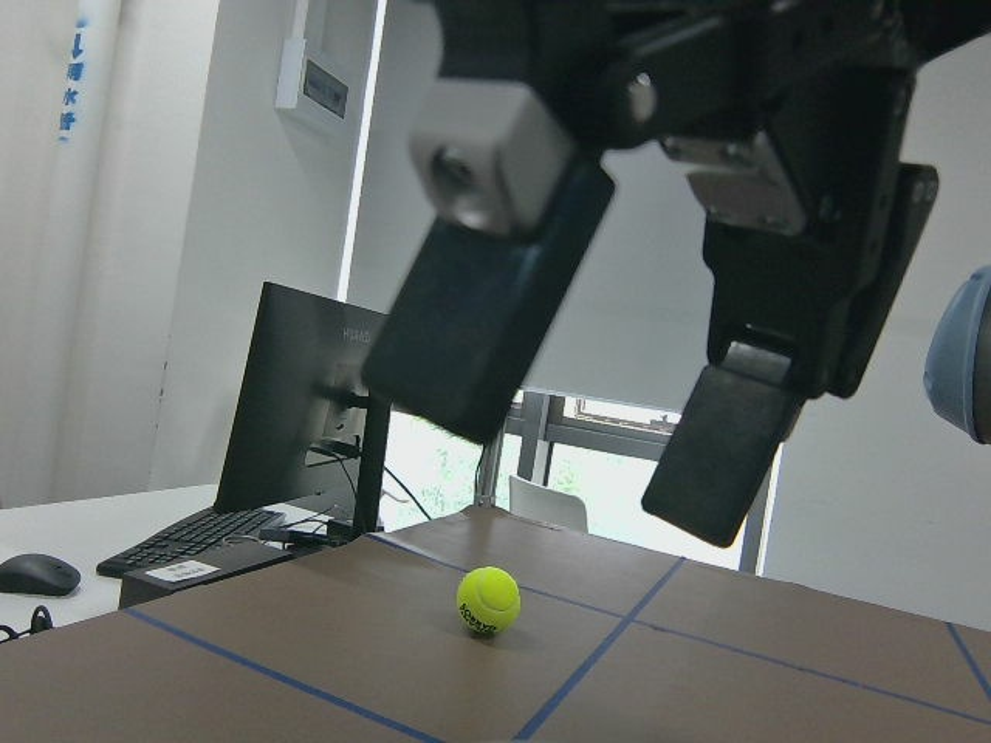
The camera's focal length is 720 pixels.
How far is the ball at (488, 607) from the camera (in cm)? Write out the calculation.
Real size ≈ 6.9 cm
Endpoints: (488, 567), (488, 635)
Size in pixels = 635 - 567 = 68 px
Distance from the camera = focal length · real size / size in pixels = 720 · 6.9 / 68 = 73.1 cm
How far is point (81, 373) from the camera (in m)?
2.206
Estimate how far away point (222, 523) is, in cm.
127.3
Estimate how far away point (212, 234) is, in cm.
218.8
